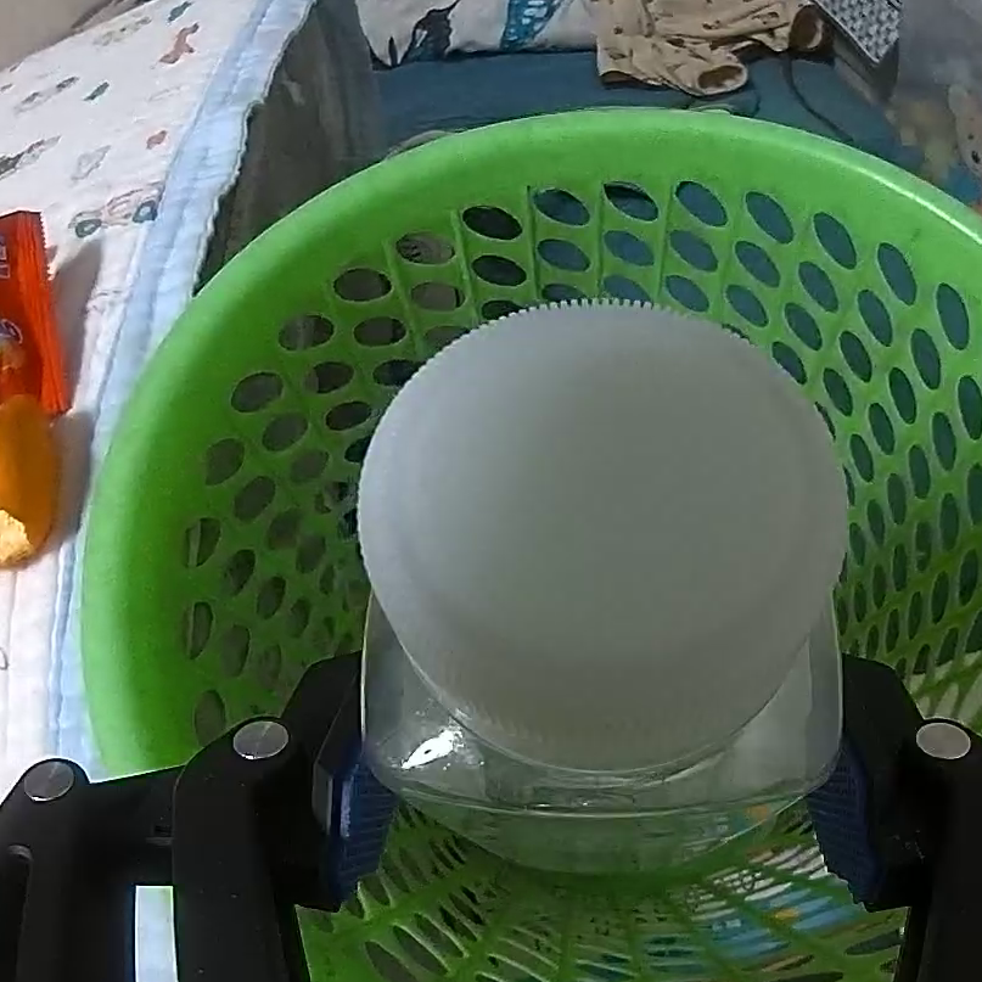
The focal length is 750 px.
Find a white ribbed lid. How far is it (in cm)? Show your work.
Position in the image: (604, 504)
Edge pixels: (434, 358), (771, 695)
Size in pixels = sqrt((771 - 434)^2 + (695 - 358)^2) = 477 px
True size ≈ 4.7 cm
Depth = focal length * true size / size in pixels = 750 * 4.7 / 477 = 7.4 cm
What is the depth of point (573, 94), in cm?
81.7
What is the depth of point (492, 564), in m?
0.065
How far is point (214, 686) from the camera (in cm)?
15.2
